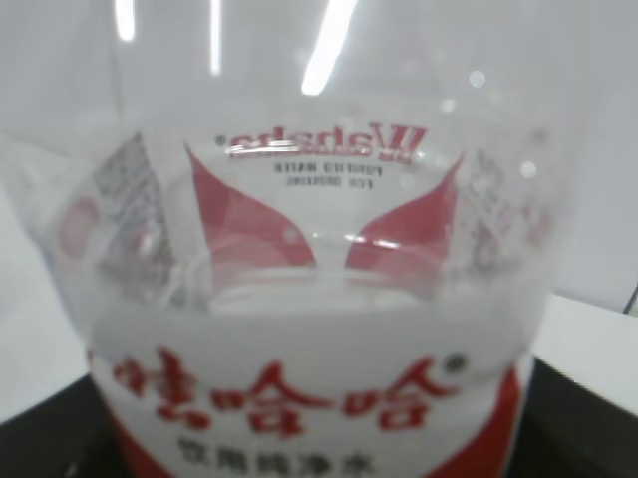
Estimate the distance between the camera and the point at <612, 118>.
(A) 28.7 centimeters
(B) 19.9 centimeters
A
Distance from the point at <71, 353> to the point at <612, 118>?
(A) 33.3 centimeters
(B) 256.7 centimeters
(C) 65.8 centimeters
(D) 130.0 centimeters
A
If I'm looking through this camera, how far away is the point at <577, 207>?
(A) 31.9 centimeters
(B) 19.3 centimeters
A
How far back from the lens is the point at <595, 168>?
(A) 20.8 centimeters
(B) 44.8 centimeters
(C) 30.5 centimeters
C
